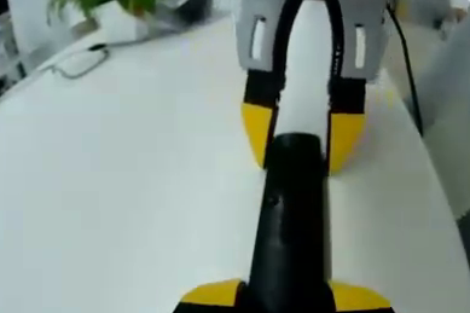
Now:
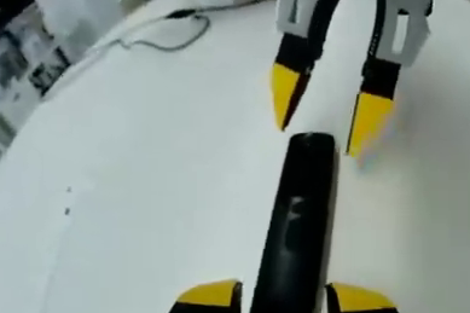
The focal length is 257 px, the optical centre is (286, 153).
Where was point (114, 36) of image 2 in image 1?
[53, 61]
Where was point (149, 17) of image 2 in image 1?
[78, 47]
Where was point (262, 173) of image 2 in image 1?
[69, 164]
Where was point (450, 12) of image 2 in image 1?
[317, 37]
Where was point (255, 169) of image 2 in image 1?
[67, 162]
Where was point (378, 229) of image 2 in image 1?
[107, 206]
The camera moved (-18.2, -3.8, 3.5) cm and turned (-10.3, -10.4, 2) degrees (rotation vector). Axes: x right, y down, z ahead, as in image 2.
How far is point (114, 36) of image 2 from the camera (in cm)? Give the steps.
Match in image 1: (53, 61)
Lens distortion: too large to triangulate
Depth by eye: about 62.6 cm
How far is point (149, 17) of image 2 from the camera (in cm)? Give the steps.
Match in image 1: (78, 47)
Lens distortion: too large to triangulate
Depth by eye: about 63.7 cm
